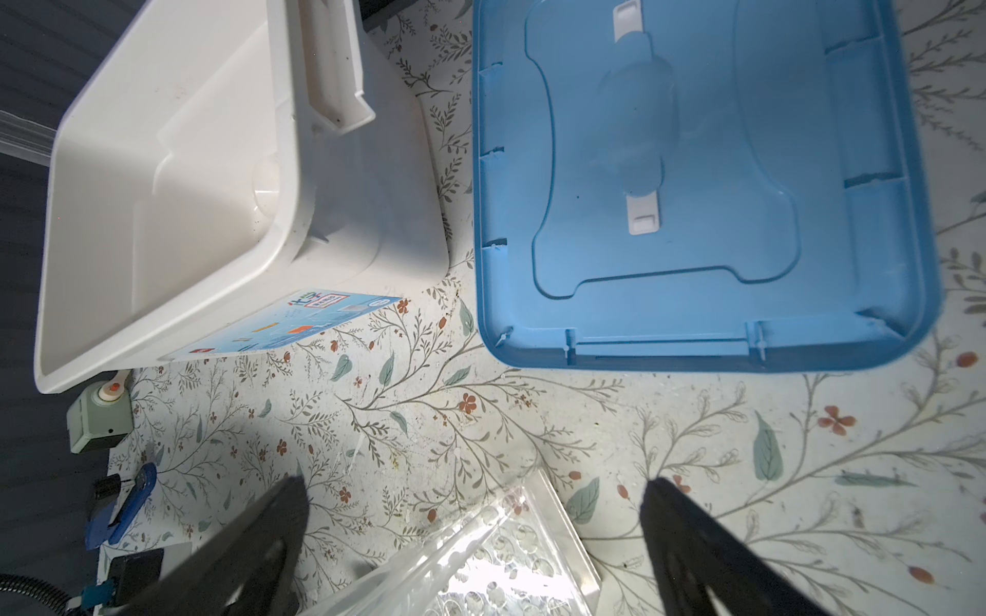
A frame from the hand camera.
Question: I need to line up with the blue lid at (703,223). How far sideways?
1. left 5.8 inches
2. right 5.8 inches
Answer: 2

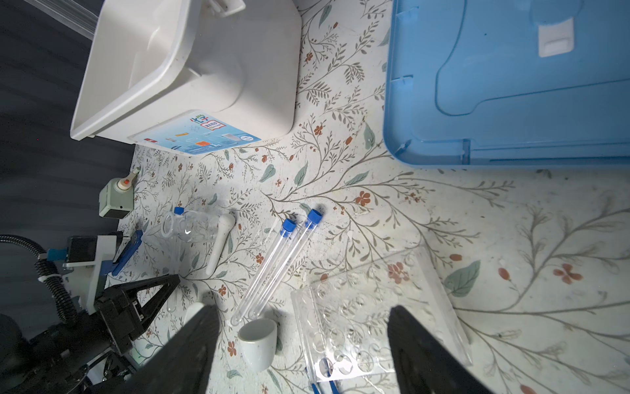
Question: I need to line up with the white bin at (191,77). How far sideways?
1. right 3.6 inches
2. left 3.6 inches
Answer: 2

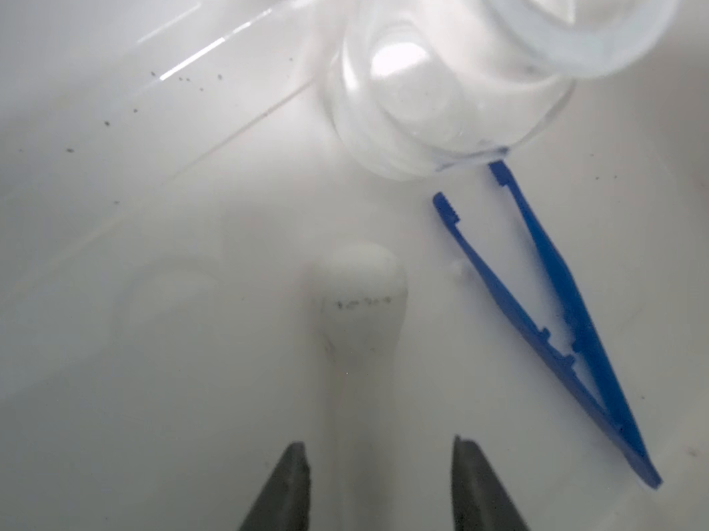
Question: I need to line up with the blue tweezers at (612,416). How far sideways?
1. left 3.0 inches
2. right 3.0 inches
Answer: 2

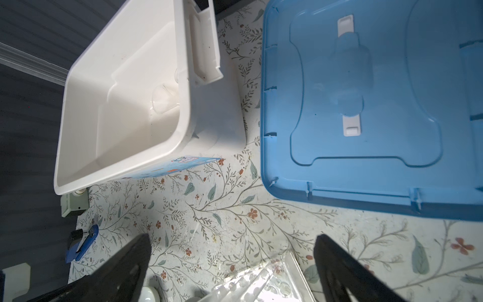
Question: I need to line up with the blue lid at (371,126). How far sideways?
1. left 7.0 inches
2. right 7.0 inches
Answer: 2

